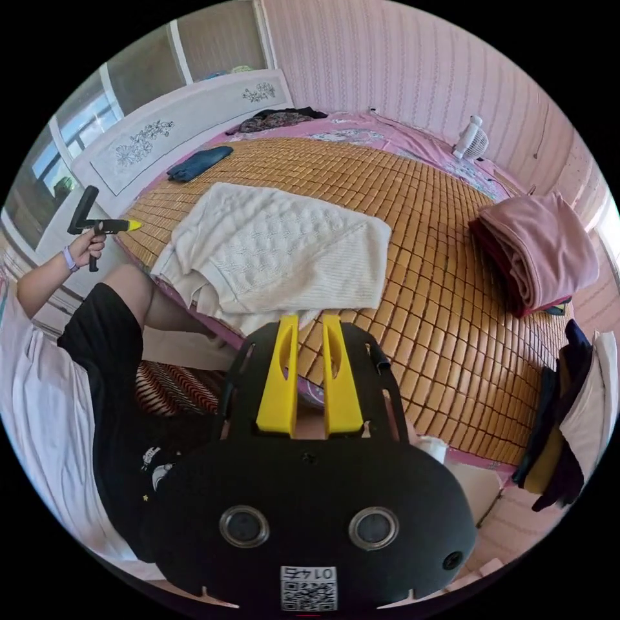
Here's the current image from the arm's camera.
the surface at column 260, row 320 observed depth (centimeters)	25
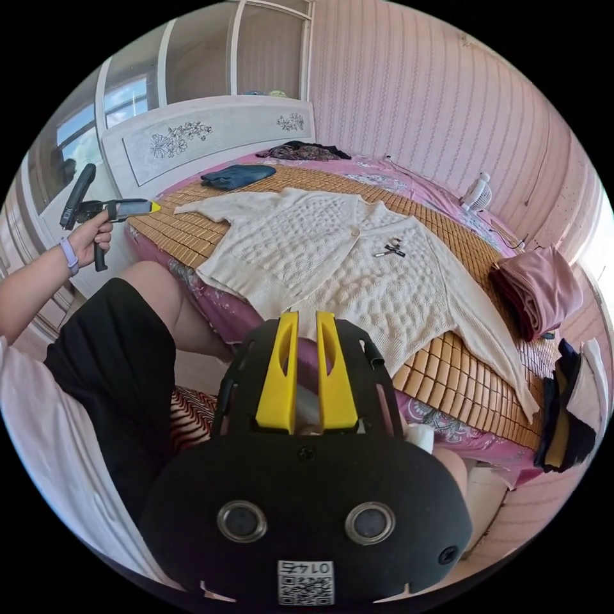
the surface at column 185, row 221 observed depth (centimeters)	43
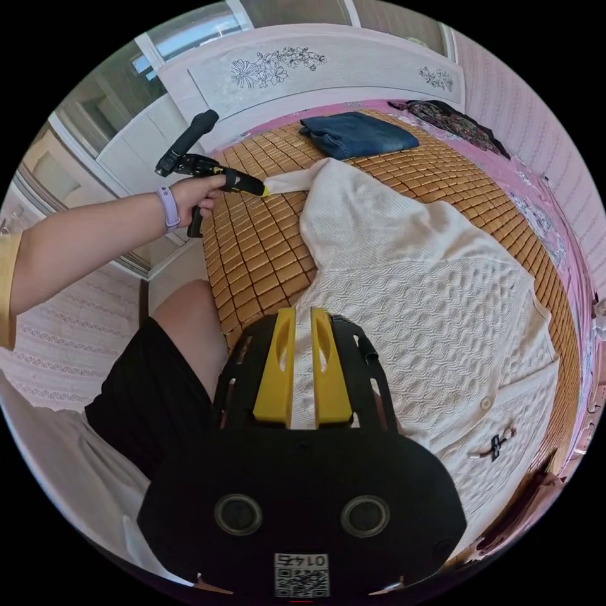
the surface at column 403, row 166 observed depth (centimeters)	28
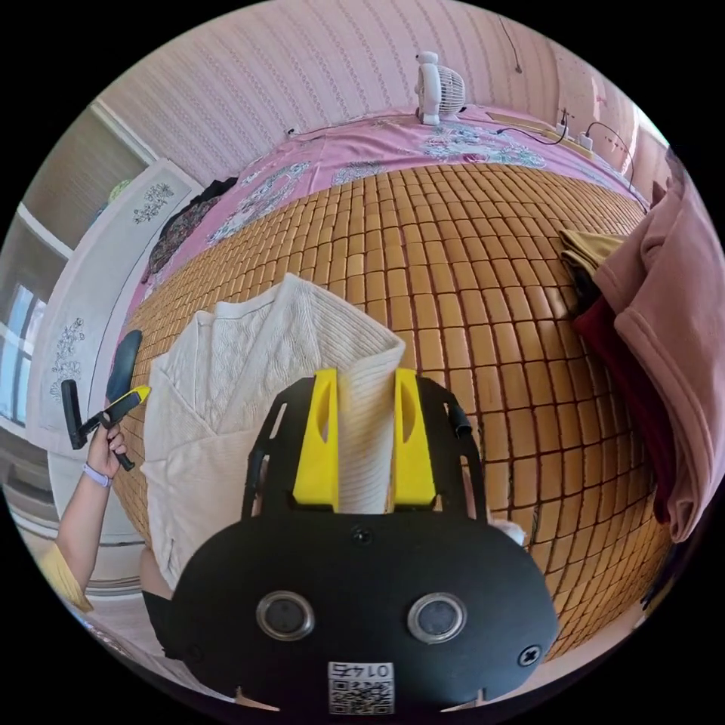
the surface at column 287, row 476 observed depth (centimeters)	6
